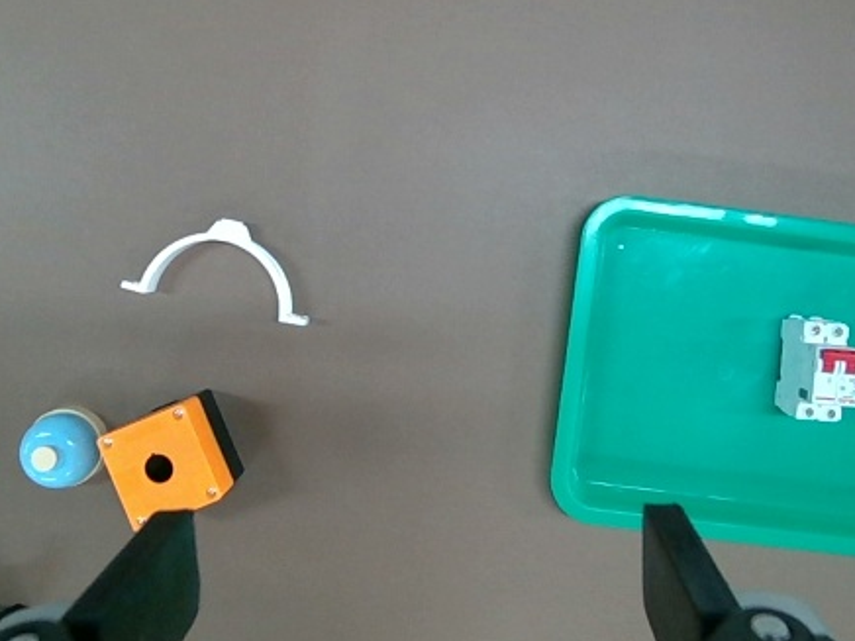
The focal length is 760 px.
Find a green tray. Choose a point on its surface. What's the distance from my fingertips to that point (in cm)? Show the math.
Where the fingertips would meet: pixel (419, 520), depth ≈ 16.4 cm
Green tray: pixel (685, 289), depth ≈ 62.7 cm
Ahead = object depth - fingertip depth = 62.7 - 16.4 = 46.3 cm
Right of the fingertips ≈ 18.9 cm
Down from the fingertips ≈ -2.3 cm
Total distance = sqrt(ahead^2 + right^2 + down^2) = sqrt(46.3^2 + 18.9^2 + (-2.3)^2) = 50.1 cm
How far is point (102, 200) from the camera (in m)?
0.623
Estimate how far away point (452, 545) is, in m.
0.628
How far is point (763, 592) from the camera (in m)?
0.630
